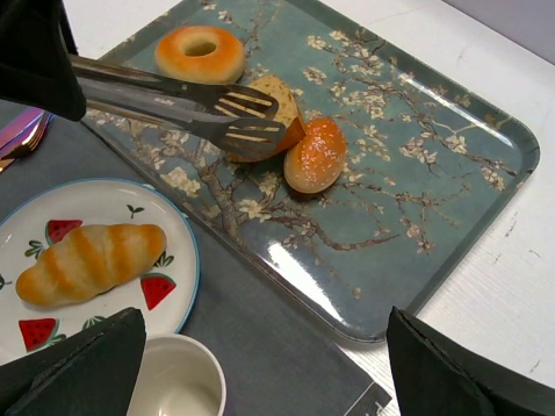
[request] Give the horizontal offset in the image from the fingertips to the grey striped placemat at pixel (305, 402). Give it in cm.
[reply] 2.3 cm to the right, more or less.
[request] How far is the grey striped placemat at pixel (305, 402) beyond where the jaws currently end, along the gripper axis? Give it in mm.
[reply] Still 69 mm.
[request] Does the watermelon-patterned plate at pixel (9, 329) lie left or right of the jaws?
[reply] Left, judging by the image.
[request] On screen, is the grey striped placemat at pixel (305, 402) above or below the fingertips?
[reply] The grey striped placemat at pixel (305, 402) appears below the fingertips in the frame.
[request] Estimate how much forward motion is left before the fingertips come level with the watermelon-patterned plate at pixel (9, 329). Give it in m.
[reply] About 0.125 m.
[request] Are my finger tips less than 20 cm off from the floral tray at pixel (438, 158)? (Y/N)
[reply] N.
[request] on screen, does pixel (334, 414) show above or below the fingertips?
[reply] Pixel (334, 414) appears below the fingertips in the photo.
